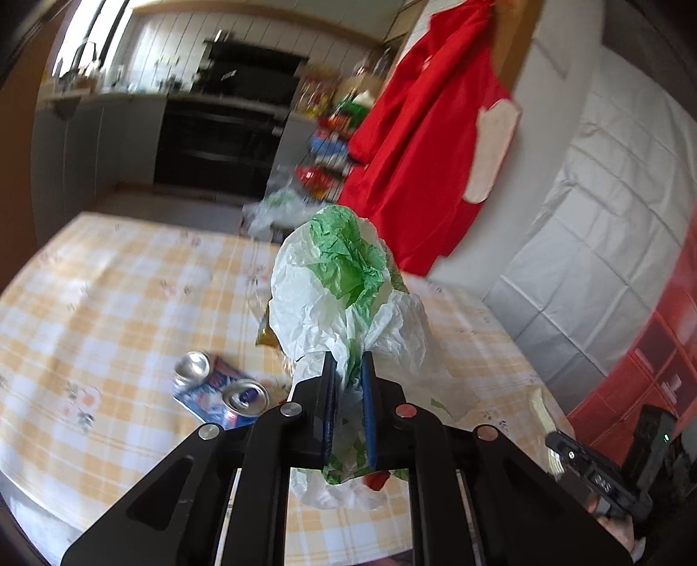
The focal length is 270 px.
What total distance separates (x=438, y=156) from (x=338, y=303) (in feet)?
1.81

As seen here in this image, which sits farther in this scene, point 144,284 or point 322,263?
point 144,284

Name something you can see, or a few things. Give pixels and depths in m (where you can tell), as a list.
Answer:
- checked table [109, 304]
- white-and-green plastic bag [335, 283]: 0.124 m

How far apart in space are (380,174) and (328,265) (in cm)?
49.3

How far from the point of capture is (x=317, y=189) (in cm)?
135.3

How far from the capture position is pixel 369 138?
62.0cm

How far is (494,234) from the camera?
71.8cm

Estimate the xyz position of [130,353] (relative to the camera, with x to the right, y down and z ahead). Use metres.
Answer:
(-0.280, 0.083, 0.258)

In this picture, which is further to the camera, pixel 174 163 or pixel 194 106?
pixel 174 163

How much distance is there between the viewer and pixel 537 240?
28.07 inches

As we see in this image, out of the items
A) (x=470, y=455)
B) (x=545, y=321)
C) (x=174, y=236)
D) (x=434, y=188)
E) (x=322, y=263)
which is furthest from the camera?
(x=545, y=321)

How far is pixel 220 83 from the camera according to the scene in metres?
1.36

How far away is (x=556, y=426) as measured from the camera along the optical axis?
41.6 centimetres

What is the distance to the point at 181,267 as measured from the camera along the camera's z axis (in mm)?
425

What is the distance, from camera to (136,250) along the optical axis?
0.40 m

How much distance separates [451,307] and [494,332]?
0.15 meters

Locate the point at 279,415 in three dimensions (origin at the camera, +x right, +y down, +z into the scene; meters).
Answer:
(-0.020, 0.038, 0.073)

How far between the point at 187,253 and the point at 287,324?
44.6cm
